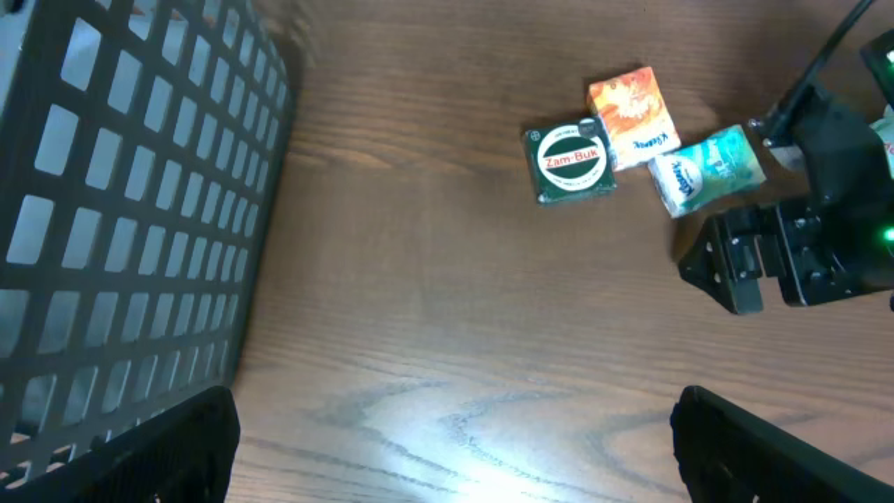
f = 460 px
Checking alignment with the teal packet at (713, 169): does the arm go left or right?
right
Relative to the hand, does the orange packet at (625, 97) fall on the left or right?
right
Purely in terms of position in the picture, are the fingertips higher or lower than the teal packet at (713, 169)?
lower
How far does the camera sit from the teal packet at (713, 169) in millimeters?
354
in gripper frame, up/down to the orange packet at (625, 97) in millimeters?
up by 23
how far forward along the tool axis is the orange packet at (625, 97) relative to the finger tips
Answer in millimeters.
320
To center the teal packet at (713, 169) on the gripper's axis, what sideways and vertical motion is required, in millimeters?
right by 206, then down by 25
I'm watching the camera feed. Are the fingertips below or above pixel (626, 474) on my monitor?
above
